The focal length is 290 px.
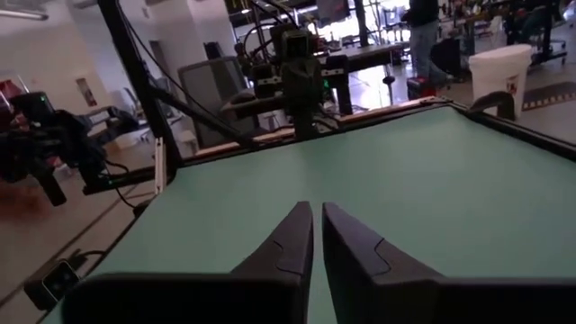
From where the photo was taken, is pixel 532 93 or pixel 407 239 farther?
pixel 532 93

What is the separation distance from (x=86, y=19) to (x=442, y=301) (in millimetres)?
6421

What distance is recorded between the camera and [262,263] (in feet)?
0.204

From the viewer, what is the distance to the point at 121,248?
487mm

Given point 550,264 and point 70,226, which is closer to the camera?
point 550,264

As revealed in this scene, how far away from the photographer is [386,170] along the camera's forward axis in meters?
0.518

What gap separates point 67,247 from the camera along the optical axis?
2447mm

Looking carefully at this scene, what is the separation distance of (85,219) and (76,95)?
9.717 feet

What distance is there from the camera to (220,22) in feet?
16.258

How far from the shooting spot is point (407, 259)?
6.4 cm

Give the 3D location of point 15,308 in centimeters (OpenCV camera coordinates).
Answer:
(-176.4, 92.5, 186.7)

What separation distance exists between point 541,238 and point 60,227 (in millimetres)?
3658

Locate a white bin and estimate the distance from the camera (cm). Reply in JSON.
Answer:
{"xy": [499, 76], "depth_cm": 251.0}

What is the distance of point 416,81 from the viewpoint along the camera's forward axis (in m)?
3.224

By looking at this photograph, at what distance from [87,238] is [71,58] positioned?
3736 millimetres

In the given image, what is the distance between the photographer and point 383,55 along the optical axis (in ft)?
3.904

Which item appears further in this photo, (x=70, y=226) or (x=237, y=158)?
(x=70, y=226)

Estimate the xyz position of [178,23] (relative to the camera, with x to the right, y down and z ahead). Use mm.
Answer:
(-1898, -2371, 4921)
